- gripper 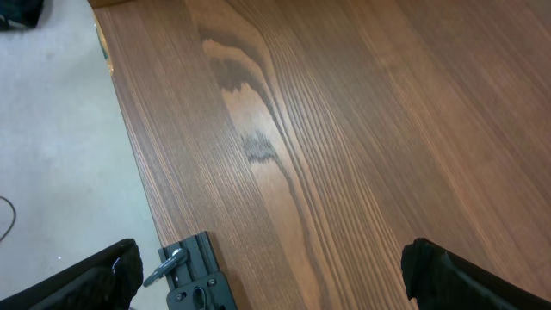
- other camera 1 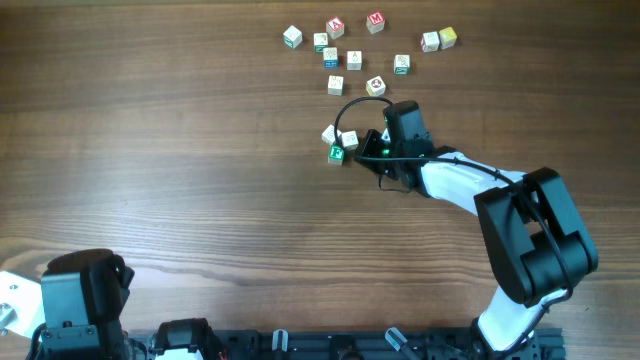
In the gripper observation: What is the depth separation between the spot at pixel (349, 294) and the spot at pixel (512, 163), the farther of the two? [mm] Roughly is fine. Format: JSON {"estimate_mm": 86}
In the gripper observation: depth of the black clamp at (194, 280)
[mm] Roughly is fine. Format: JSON {"estimate_mm": 335}
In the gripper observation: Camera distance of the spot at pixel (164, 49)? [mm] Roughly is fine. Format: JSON {"estimate_mm": 445}
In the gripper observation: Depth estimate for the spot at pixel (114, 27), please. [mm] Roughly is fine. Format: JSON {"estimate_mm": 448}
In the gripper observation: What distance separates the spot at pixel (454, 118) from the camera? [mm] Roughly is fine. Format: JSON {"estimate_mm": 461}
